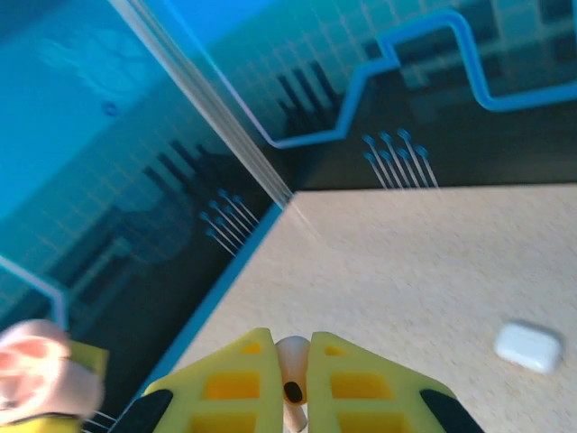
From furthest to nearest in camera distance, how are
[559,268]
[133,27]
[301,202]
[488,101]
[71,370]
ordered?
1. [301,202]
2. [133,27]
3. [488,101]
4. [559,268]
5. [71,370]

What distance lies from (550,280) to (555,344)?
0.09 metres

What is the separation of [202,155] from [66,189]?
29.3 centimetres

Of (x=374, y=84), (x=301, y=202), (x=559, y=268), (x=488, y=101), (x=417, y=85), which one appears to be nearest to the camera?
(x=559, y=268)

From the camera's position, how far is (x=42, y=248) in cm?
63.3

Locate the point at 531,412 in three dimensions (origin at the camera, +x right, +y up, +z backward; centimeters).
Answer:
(24.6, -19.6, -35.5)

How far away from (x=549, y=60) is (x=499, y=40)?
6.1cm

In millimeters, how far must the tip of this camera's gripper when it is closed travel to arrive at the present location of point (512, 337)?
401

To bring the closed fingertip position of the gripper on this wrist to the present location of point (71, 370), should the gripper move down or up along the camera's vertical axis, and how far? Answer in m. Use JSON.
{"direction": "down", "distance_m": 0.034}

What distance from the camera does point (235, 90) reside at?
763mm

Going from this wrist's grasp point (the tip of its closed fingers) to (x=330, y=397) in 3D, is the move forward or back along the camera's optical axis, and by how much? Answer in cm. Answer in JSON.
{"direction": "back", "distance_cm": 3.3}

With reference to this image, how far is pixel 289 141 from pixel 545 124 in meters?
0.48

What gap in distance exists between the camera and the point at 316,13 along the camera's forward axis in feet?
1.73

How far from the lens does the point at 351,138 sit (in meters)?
0.68

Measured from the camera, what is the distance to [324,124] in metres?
0.70

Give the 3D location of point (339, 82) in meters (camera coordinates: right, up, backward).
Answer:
(0.085, 0.235, -0.600)

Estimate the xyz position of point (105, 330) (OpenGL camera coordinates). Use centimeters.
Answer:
(-37.1, -22.3, -70.6)

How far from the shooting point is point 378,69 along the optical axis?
1.774 ft

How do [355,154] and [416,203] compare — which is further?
[355,154]

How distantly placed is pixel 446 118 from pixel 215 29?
44.9cm

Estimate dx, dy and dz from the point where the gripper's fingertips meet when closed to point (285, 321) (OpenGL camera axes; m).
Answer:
(-0.009, -0.148, -0.543)

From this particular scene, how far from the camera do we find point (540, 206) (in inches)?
19.96

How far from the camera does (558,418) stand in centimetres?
34.2

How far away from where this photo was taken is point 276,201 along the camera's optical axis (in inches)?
38.40

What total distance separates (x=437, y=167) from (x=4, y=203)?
0.75 metres

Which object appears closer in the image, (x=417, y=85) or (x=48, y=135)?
(x=417, y=85)

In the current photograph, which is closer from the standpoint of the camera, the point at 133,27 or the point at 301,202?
the point at 133,27
